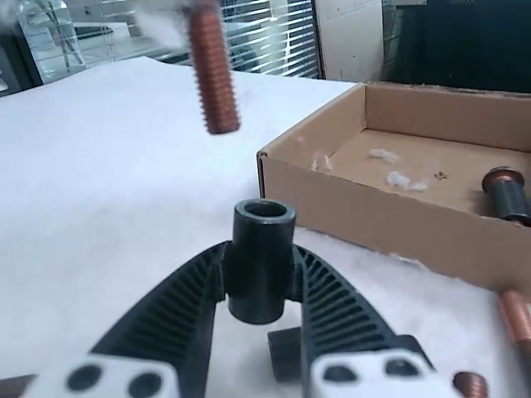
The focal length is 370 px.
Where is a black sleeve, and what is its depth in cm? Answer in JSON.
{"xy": [262, 287], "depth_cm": 12.2}
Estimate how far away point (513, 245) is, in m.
0.153
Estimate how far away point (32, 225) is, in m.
0.267
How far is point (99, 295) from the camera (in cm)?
20.3
